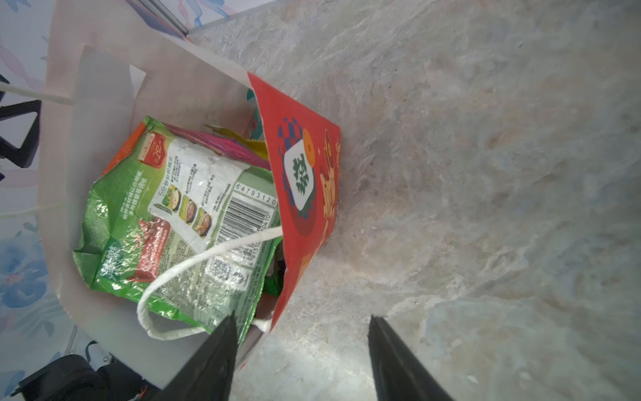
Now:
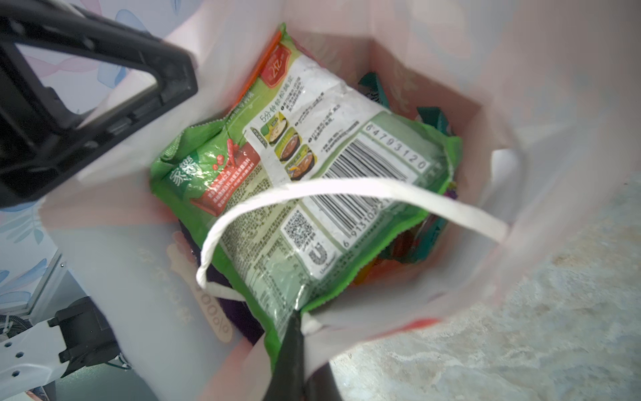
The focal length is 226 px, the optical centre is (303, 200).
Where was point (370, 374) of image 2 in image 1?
[352, 354]
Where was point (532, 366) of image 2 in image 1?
[520, 267]
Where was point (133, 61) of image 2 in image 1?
moved
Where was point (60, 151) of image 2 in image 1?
moved
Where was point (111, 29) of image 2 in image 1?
moved
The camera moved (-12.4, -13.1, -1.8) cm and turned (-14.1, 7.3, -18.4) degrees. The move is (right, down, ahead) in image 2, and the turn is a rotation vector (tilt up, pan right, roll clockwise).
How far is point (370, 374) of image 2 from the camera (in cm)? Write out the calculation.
In image 1: (352, 354)
Lens distortion: small, but non-square pixels can throw off triangulation
Depth ≈ 33.0 cm
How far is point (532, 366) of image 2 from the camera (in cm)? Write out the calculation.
In image 1: (520, 267)
Lens distortion: small, but non-square pixels can throw off triangulation
Depth ≈ 28.2 cm
